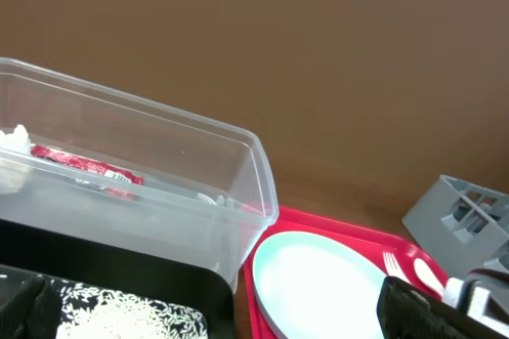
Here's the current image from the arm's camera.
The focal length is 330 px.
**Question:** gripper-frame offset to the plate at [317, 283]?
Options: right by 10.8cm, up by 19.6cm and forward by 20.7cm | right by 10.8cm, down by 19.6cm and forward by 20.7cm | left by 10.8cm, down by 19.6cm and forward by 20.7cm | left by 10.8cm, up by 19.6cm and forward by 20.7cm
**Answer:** right by 10.8cm, down by 19.6cm and forward by 20.7cm

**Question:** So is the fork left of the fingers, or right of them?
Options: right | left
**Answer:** right

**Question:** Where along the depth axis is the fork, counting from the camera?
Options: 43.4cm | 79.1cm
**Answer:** 43.4cm

